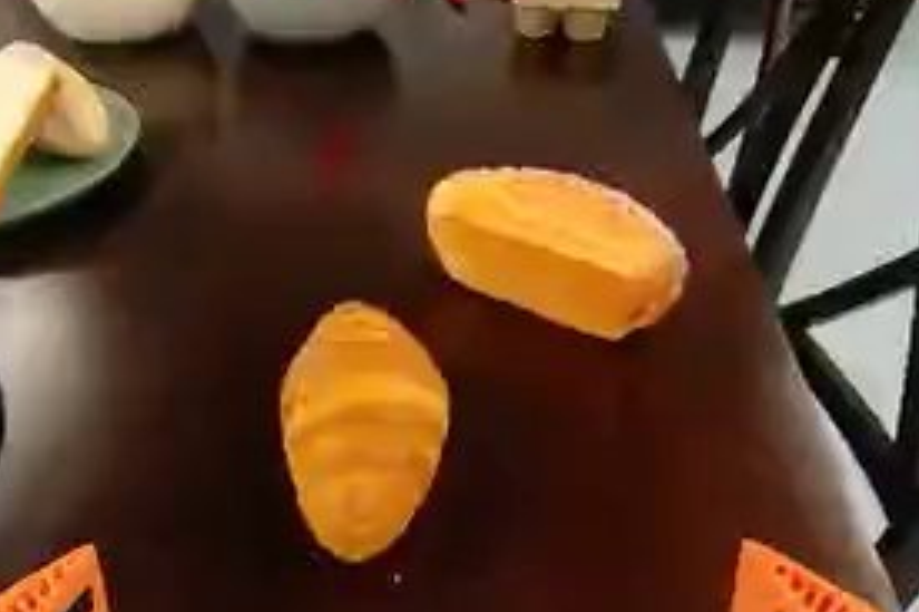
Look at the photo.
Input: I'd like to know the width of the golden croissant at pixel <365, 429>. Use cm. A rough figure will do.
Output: Just about 6 centimetres.
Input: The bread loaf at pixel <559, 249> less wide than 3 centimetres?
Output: No.
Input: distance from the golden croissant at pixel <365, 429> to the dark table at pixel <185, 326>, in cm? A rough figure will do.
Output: Approximately 16 centimetres.
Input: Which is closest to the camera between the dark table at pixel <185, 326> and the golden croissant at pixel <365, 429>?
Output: The golden croissant.
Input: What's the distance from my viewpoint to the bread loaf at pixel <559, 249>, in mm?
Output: It's about 373 millimetres away.
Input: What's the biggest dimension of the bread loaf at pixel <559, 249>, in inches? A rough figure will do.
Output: It's 5 inches long.
